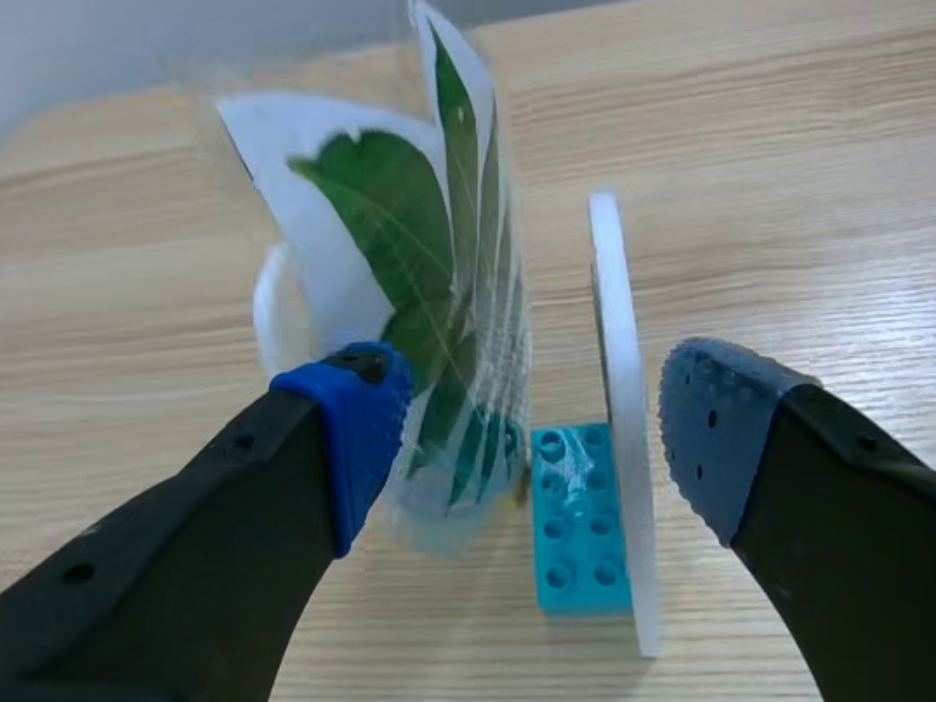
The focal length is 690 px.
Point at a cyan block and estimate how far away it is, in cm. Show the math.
Location: (577, 523)
Opposite edges: (571, 426), (585, 613)
Span in pixels = sqrt((585 - 571)^2 + (613 - 426)^2) = 188 px
Real span: about 6.2 cm
Distance = focal length * real span / span in pixels = 690 * 6.2 / 188 = 22.8 cm
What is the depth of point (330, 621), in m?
0.25
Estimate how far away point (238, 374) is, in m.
0.32
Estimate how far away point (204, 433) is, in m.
0.30
